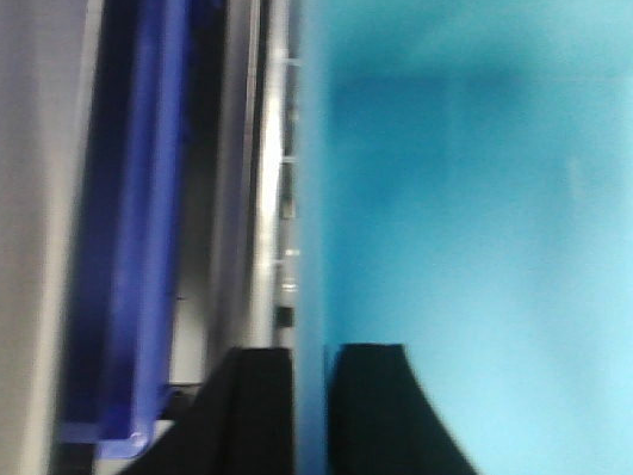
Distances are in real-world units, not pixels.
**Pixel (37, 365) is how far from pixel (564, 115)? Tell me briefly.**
Around 7 inches.

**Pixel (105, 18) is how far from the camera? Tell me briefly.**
Around 8 inches.

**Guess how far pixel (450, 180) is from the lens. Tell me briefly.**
8 inches, roughly.

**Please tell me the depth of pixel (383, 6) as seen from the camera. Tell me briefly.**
I'd say 8 inches.

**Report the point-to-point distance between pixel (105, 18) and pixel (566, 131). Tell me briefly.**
Around 6 inches.

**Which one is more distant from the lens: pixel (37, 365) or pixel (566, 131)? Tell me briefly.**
I'd go with pixel (566, 131).

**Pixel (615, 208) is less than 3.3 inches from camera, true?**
no

